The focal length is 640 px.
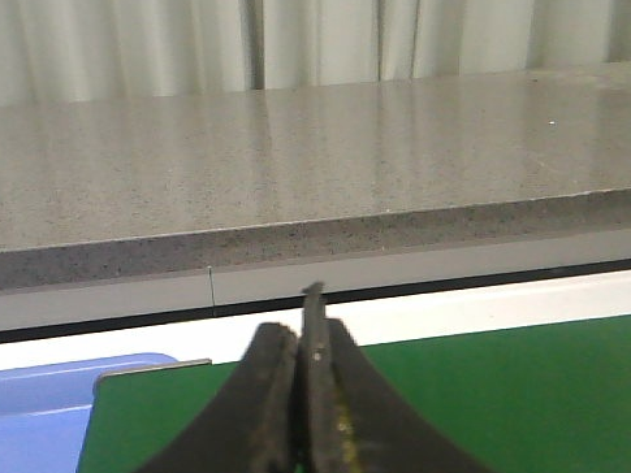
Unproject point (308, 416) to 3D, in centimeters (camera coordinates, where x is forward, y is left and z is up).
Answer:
(8.8, 0.1, -2.5)

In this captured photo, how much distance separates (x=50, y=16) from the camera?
3.467 feet

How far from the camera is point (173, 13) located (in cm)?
108.7

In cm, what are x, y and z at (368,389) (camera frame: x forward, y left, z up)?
(8.7, -0.7, -2.1)

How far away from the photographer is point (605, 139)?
0.803 m

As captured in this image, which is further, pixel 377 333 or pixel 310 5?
pixel 310 5

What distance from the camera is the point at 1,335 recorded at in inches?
23.86

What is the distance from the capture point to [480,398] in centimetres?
40.5

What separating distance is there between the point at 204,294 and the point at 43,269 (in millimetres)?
149

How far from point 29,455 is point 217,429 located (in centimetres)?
45.0

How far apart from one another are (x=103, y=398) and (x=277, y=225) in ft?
0.790

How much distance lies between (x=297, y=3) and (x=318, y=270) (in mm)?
668

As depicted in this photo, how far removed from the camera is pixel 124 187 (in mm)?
706

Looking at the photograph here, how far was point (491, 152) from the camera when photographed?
0.779 meters

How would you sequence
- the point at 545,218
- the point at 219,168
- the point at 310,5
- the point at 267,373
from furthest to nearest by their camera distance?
the point at 310,5 > the point at 219,168 > the point at 545,218 > the point at 267,373

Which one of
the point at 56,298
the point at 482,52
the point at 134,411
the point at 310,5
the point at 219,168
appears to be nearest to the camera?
the point at 134,411

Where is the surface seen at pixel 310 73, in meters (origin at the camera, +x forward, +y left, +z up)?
(1.188, 0.010, 0.307)

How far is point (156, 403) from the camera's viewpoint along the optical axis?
41.1 cm

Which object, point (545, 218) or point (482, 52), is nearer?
point (545, 218)

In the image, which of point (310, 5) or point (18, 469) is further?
point (310, 5)

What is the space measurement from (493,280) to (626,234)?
5.80 inches

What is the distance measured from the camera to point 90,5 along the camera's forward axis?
1.059 meters

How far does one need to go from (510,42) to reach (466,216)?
27.55 inches
